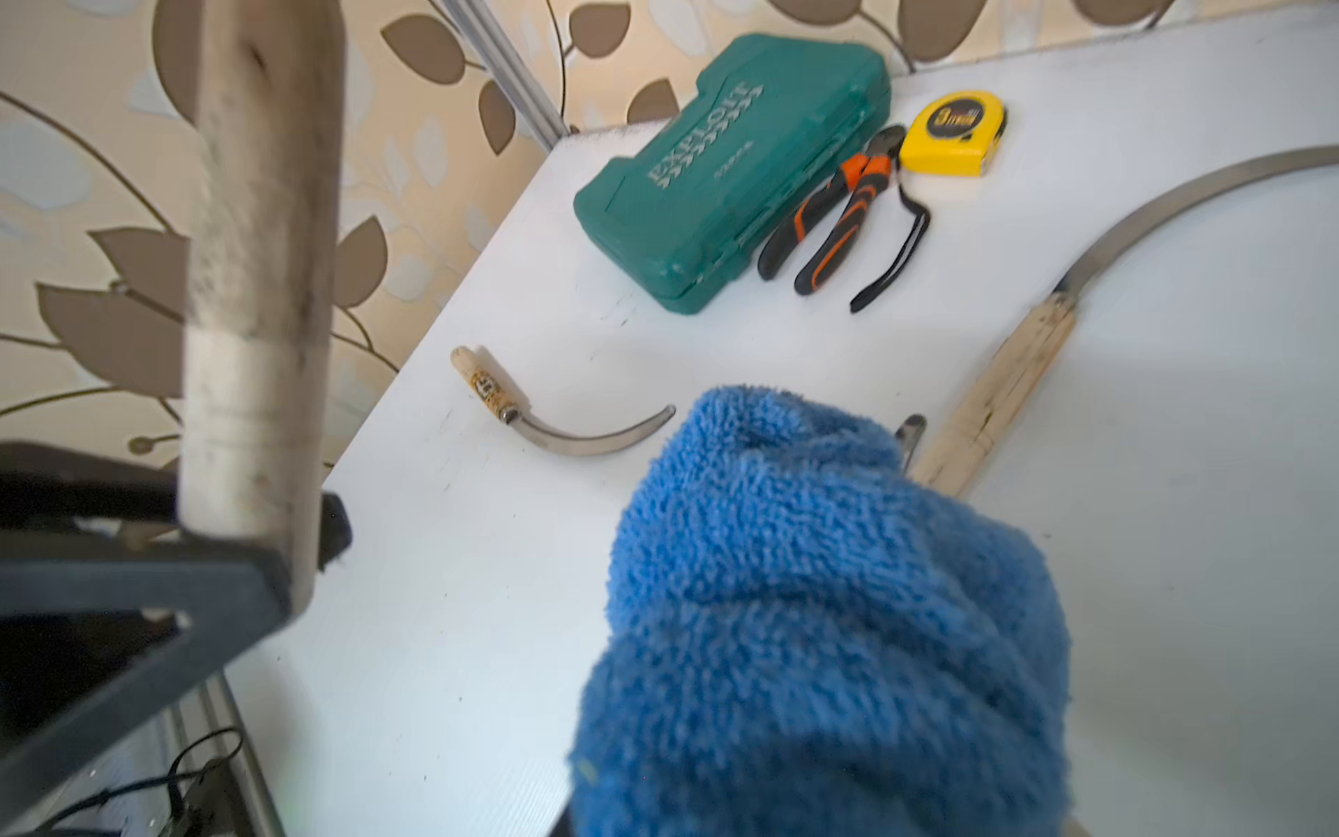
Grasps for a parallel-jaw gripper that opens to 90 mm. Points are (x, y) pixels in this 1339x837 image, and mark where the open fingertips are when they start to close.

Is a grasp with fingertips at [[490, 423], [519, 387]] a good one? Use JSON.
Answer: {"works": true}

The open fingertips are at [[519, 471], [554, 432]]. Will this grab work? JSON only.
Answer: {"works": false, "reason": "off_balance"}

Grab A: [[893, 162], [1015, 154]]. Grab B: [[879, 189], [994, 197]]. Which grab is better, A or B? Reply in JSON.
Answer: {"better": "A", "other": "misses"}

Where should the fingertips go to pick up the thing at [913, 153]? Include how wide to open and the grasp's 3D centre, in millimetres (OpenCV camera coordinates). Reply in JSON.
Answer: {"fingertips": [[895, 149], [1022, 150]], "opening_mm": 86, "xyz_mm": [199, -176, 341]}

